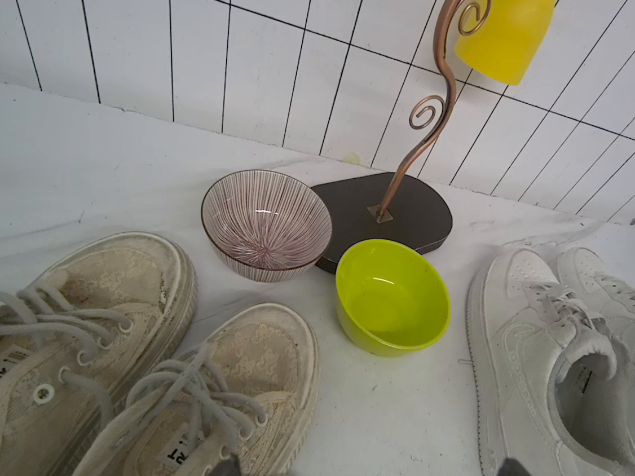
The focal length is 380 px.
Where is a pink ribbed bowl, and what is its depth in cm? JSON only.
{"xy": [264, 215], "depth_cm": 37.2}
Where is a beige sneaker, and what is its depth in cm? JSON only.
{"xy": [178, 427], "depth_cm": 22.5}
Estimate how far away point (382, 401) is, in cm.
33.3
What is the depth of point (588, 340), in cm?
29.9
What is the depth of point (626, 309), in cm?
39.5
